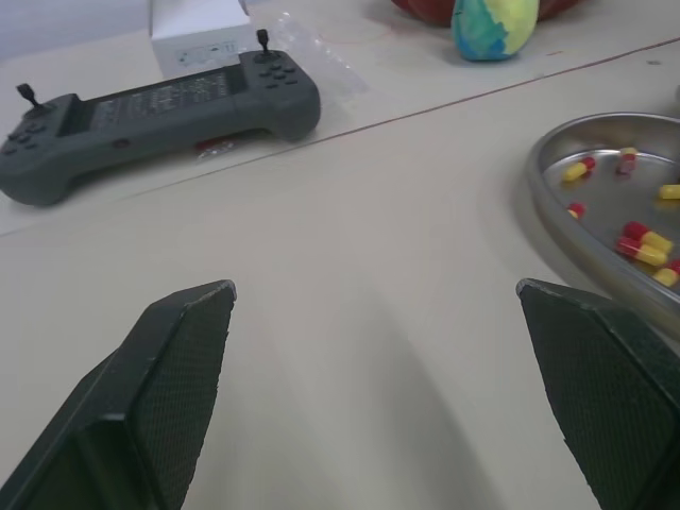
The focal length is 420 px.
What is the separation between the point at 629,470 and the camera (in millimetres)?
64

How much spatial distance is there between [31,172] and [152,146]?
7.1 centimetres

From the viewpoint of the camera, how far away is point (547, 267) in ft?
0.622

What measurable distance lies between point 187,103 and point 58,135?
0.082 meters

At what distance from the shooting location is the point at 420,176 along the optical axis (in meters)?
0.247

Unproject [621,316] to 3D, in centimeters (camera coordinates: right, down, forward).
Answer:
(4.8, 1.0, 7.1)

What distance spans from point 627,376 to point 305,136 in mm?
266

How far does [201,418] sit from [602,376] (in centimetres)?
7.2

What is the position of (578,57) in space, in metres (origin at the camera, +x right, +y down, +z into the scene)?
(0.196, -0.167, 0.343)

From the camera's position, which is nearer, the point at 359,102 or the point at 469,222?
the point at 469,222

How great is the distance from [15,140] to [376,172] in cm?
23.5

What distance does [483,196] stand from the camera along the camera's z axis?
227mm

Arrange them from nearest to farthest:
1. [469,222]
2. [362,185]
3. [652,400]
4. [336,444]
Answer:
1. [652,400]
2. [336,444]
3. [469,222]
4. [362,185]

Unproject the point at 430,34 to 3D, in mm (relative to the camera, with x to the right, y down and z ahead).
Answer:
(88, -224, 415)

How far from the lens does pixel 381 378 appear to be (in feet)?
0.517

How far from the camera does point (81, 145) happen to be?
25.5 cm

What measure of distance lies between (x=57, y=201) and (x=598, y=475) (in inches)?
12.66

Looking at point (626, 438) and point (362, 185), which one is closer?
point (626, 438)

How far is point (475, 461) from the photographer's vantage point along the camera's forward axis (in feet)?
0.437

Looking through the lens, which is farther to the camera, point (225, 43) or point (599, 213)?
point (225, 43)

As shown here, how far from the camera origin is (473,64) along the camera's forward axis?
0.355 metres

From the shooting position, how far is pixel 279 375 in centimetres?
16.2

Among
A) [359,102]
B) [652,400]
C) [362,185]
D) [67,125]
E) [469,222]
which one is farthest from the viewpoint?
[359,102]
